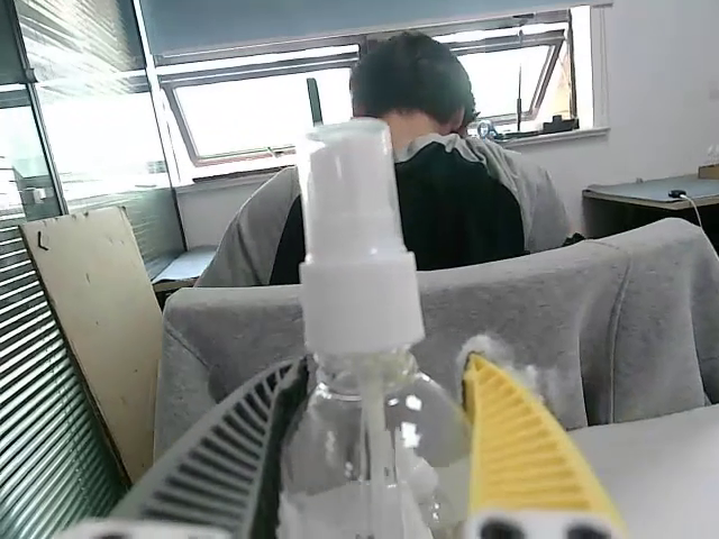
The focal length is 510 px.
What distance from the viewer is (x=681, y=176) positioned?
2654 millimetres

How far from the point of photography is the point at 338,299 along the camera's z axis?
0.125 metres

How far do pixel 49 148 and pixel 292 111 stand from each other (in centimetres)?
125.0

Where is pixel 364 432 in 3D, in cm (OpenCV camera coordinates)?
(0.1, 4.0, 12.5)

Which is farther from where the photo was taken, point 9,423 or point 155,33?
point 155,33

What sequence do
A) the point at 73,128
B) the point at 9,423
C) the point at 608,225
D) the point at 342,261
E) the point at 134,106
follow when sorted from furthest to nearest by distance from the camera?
the point at 608,225 → the point at 134,106 → the point at 73,128 → the point at 9,423 → the point at 342,261

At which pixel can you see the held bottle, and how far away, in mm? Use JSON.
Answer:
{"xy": [365, 444], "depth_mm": 124}

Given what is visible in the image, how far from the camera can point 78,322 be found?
1067mm

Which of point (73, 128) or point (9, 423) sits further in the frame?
point (73, 128)

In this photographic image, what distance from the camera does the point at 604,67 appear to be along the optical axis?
2.628 metres

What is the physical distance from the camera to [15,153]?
1.120 meters

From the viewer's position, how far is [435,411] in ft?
0.434

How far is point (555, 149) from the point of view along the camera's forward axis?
2.691 meters

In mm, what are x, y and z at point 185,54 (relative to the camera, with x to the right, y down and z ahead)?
(-770, -964, 2273)

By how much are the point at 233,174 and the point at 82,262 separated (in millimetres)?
1246

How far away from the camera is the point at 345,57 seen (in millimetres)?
2302

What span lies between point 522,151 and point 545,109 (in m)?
0.269

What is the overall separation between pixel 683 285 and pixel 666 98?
2.735 meters
